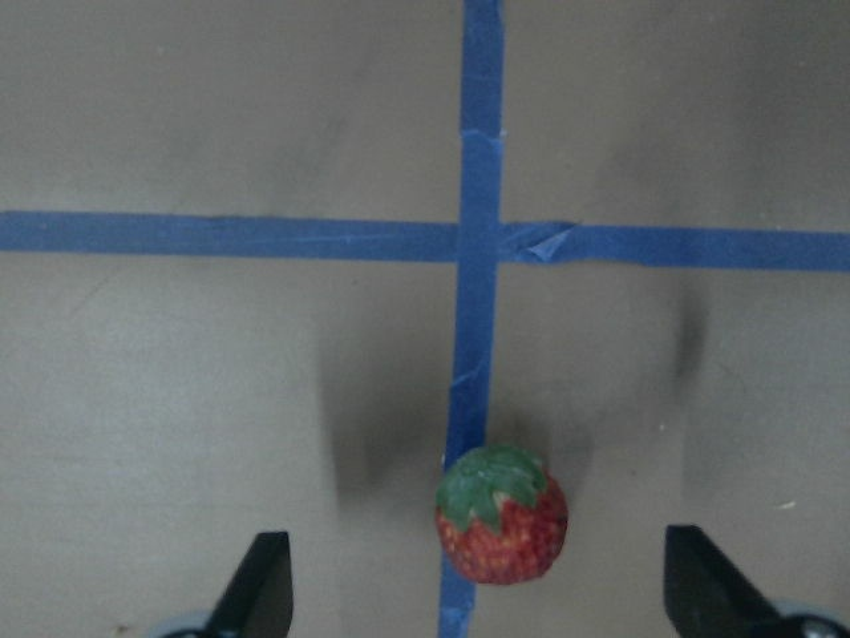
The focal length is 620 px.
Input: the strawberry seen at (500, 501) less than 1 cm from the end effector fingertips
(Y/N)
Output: N
